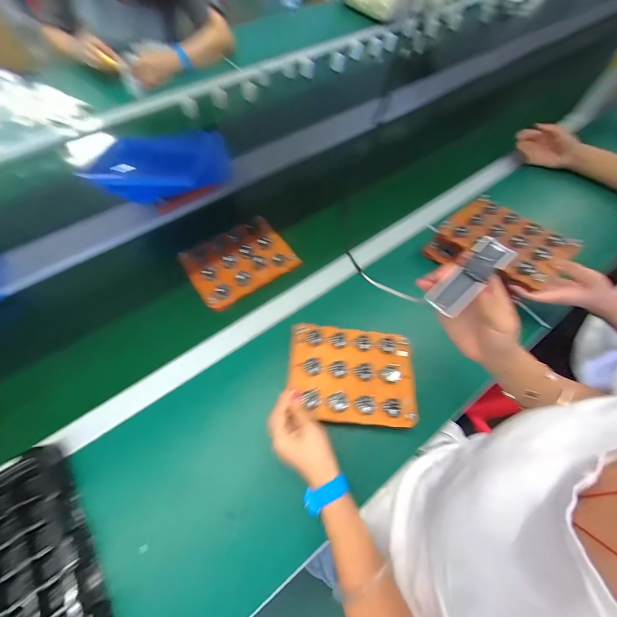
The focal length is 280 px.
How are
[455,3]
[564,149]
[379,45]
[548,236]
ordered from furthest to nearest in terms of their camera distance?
[455,3] > [379,45] > [564,149] > [548,236]

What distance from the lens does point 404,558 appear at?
1.056 ft

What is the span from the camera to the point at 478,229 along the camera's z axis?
20.34 inches

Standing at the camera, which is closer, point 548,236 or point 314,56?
point 548,236

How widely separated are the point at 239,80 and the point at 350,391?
0.855 metres

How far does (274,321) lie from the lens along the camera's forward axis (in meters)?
0.525

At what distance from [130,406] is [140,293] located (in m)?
0.380

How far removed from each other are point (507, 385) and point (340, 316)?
24.4cm

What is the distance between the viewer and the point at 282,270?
0.548 metres

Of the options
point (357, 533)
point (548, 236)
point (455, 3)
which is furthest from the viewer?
point (455, 3)

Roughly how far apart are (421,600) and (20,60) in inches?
108.96

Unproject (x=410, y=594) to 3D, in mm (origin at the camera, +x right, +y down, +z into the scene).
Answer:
(108, 303, 301)

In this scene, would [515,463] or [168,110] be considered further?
[168,110]

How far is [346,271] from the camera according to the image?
0.548m

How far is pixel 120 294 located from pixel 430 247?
724mm

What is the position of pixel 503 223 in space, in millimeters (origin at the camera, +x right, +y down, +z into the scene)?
(360, -157, 525)

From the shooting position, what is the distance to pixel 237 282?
0.530 m

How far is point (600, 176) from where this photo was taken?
26.86 inches

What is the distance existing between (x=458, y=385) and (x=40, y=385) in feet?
2.735

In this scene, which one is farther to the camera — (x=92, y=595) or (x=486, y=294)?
(x=92, y=595)

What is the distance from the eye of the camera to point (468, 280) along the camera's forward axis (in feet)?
0.877

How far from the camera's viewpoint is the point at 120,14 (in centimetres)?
79.2

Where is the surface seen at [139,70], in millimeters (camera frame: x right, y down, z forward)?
(-459, -646, 770)
